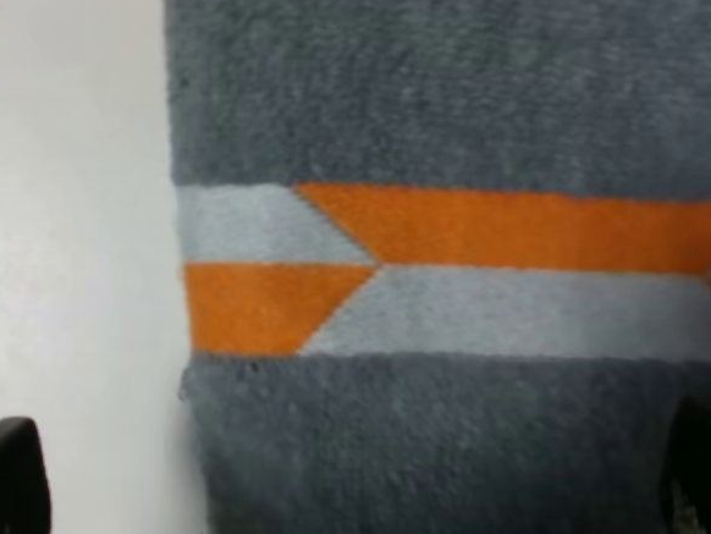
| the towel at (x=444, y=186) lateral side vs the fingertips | right |
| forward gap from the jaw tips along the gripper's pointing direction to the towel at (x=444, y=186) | 1.6 in |
